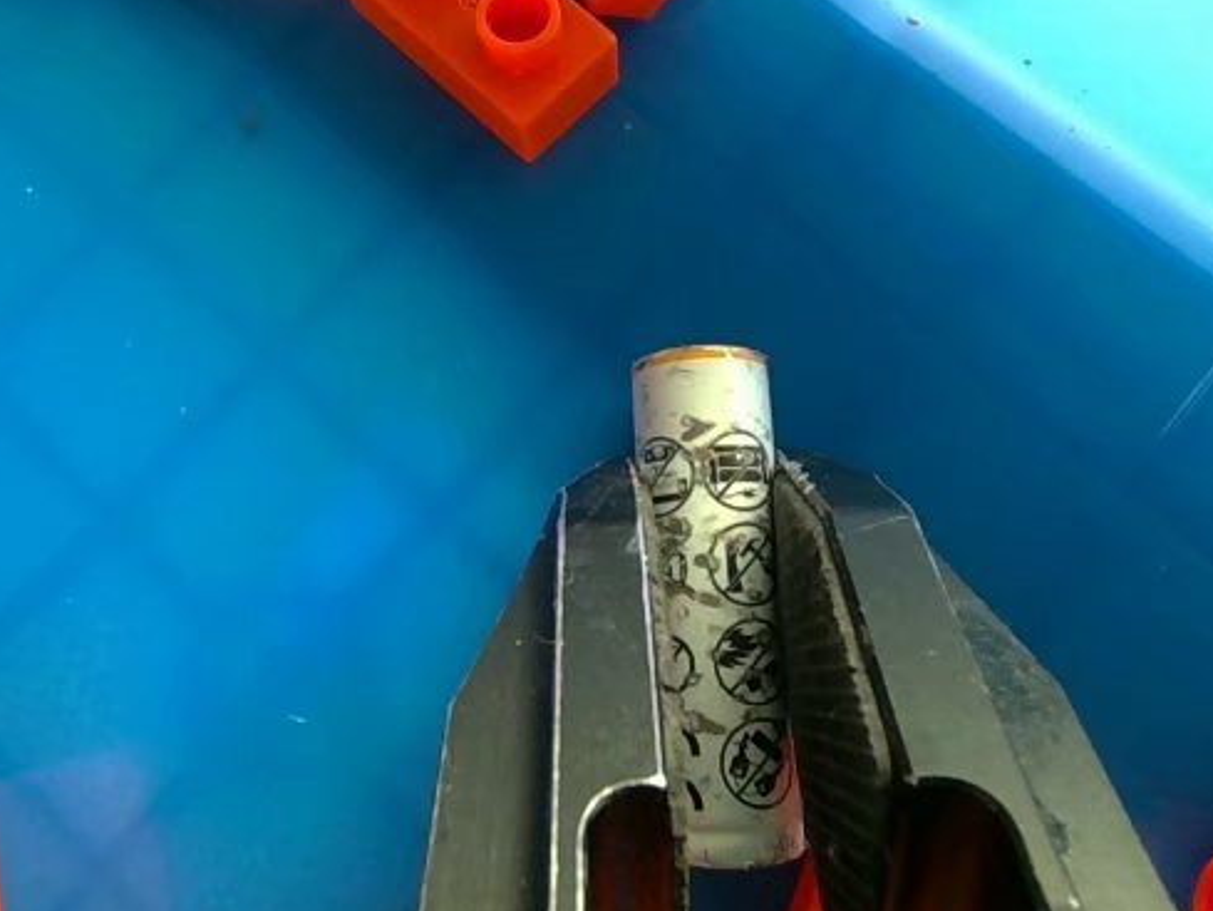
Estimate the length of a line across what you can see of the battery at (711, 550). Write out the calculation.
Actual span ≈ 4.6 cm
Opposite edges: (696, 345), (735, 868)
Span in the image = sqrt((735 - 696)^2 + (868 - 345)^2) = 524 px
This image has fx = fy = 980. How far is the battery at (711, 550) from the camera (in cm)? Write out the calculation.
Depth = focal length * actual span / span in the image = 980 * 4.6 / 524 = 8.6 cm
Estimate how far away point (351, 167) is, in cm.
11.1
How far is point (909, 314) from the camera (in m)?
0.104
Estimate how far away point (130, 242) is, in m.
0.110
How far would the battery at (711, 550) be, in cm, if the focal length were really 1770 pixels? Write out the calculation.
Depth = focal length * actual span / span in the image = 1770 * 4.6 / 524 = 15.5 cm
